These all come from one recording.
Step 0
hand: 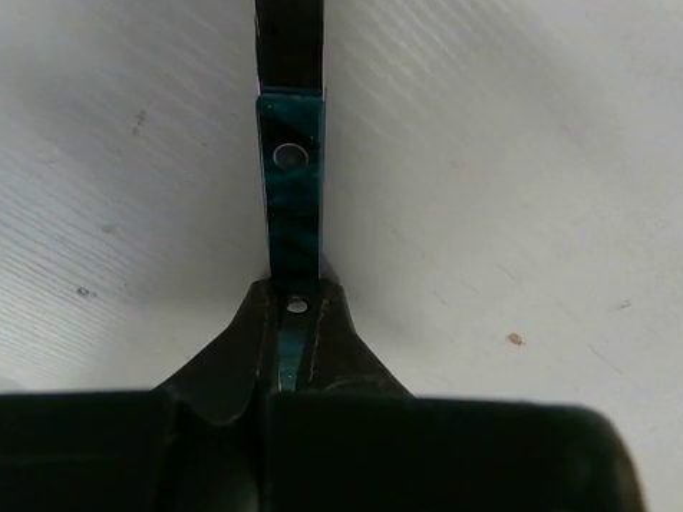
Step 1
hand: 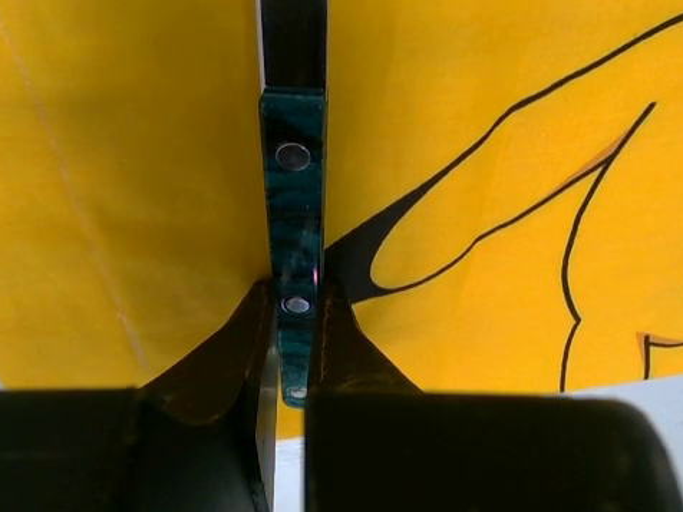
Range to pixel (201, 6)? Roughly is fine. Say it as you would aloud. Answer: ninety millimetres
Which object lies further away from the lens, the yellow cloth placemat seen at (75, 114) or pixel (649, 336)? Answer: pixel (649, 336)
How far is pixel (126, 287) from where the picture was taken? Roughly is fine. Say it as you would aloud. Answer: one hundred thirty-seven millimetres
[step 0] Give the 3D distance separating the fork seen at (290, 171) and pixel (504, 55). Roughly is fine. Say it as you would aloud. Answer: forty-five millimetres
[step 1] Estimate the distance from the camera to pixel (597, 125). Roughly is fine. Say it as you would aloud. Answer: one hundred twenty-three millimetres
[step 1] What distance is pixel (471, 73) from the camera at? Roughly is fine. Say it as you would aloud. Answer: one hundred eight millimetres
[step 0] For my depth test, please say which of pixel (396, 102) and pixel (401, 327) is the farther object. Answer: pixel (401, 327)
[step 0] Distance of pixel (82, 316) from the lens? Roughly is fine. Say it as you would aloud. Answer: one hundred sixty-five millimetres
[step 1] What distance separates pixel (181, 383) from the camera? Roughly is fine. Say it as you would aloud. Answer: eighty-one millimetres
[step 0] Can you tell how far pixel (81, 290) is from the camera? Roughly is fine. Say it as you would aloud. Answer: one hundred fifty-six millimetres
